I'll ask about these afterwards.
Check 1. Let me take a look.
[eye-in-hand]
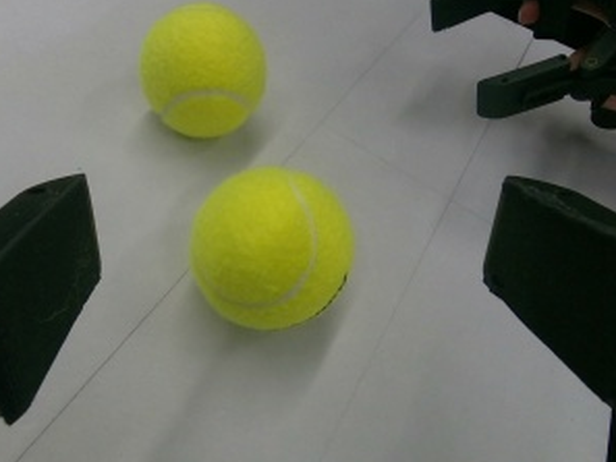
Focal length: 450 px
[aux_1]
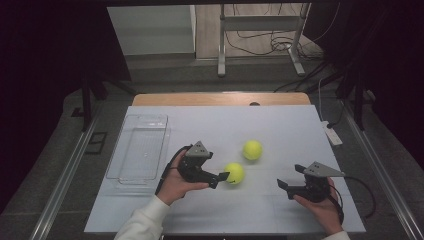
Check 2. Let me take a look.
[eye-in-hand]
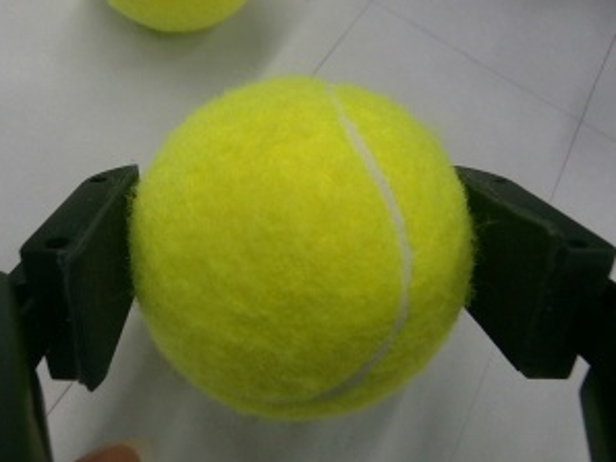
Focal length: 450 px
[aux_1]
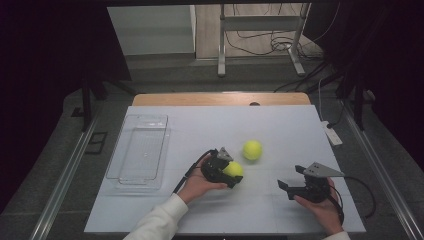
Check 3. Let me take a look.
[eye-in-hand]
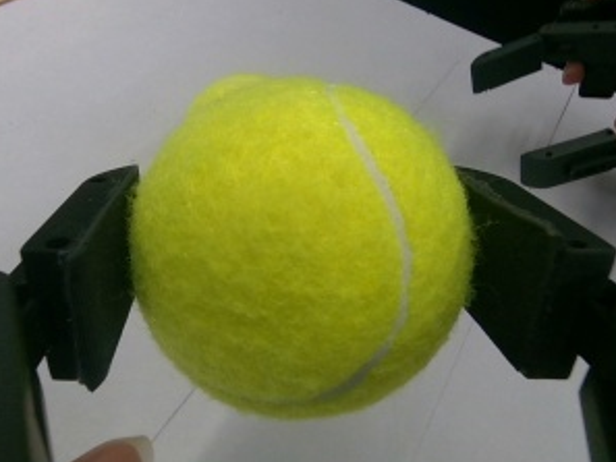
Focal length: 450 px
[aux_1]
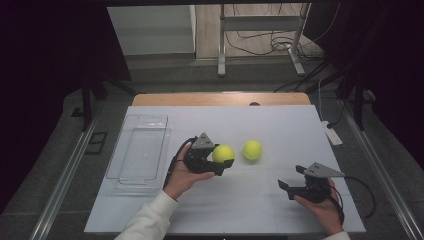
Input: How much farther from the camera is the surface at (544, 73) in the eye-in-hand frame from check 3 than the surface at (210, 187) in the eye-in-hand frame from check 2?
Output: 0.348 meters
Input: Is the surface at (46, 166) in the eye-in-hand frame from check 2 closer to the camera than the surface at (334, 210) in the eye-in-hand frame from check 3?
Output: no
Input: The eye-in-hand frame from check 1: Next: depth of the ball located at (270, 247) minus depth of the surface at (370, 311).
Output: -0.067 meters
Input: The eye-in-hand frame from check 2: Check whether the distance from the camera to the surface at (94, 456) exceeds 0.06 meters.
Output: yes
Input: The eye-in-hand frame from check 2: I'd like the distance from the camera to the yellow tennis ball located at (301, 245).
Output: 0.072 meters
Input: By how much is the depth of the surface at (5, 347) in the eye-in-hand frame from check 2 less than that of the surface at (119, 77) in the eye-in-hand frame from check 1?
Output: 0.207 meters
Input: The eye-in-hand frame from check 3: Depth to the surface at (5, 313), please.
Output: 0.063 meters
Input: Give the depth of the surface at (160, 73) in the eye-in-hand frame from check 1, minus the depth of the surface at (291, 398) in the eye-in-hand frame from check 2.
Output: 0.130 meters
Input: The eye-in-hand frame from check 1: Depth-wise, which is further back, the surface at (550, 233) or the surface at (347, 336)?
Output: the surface at (347, 336)
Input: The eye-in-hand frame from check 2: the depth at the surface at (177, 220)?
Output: 0.078 meters
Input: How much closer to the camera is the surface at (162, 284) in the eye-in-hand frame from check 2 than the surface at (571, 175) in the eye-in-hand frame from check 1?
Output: 0.247 meters
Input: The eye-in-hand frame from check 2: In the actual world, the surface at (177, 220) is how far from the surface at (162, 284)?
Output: 0.012 meters
